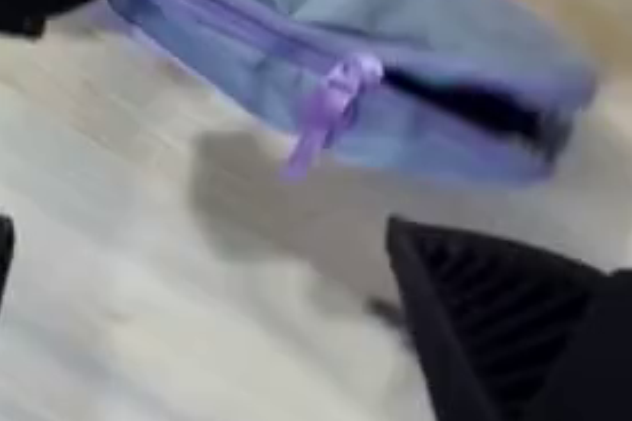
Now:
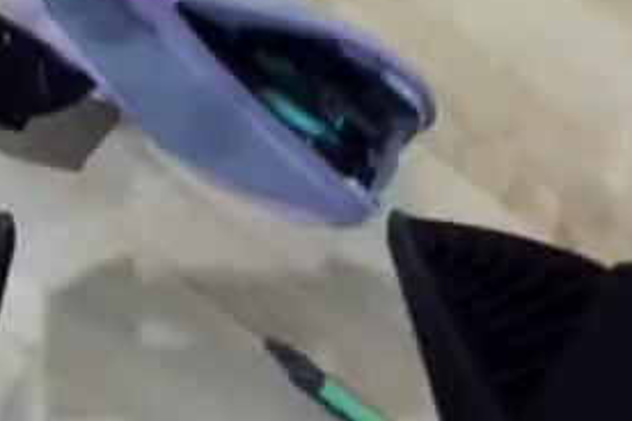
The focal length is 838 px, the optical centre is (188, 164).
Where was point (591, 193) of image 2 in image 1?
out of view
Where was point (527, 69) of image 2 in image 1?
out of view
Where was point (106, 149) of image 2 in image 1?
[171, 106]
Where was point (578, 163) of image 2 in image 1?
out of view
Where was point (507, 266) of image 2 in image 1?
on the gripper
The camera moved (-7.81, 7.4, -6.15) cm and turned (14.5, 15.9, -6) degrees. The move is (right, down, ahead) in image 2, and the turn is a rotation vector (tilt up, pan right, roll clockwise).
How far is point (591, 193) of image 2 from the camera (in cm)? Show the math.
Match in image 1: out of view, so can't triangulate
Depth by eye ≈ 46.1 cm
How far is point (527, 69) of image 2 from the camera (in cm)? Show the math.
Match in image 1: out of view, so can't triangulate
Depth by eye ≈ 46.7 cm
